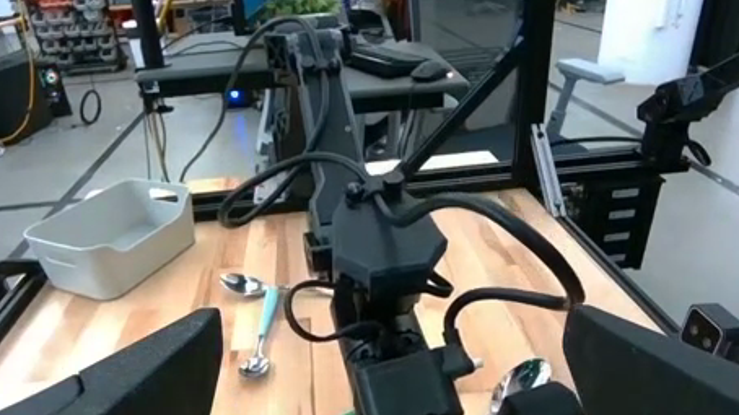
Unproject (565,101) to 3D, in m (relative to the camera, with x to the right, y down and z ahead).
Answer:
(0.718, -0.386, 1.987)

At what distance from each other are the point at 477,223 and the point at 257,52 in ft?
2.753

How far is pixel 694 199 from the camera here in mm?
2691

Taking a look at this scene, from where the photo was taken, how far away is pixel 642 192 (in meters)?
0.907

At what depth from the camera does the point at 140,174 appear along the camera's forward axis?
337.8cm

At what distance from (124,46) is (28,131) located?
6.333ft

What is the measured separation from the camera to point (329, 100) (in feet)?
1.481

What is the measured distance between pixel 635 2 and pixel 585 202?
351.1 cm

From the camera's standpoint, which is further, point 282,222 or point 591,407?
point 282,222

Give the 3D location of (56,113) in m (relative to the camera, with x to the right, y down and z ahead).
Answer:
(-2.827, -0.851, 4.650)

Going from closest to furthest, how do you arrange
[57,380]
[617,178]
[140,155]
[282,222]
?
[57,380], [282,222], [617,178], [140,155]

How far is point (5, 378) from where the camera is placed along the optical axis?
1.732 ft

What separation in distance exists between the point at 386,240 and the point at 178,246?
528 mm

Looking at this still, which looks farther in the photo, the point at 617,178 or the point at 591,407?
the point at 617,178

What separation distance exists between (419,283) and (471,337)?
0.949 feet

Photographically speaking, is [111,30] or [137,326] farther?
[111,30]

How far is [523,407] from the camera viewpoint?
0.291m

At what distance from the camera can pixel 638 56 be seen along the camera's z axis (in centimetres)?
385.3

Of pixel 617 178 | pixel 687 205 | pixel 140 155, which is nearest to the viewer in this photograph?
pixel 617 178

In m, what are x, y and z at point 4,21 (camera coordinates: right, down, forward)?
(-3.171, -1.610, 4.481)

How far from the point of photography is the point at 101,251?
0.617m

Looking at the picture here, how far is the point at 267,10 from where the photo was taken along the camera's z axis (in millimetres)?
1216

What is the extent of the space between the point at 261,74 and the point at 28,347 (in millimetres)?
835
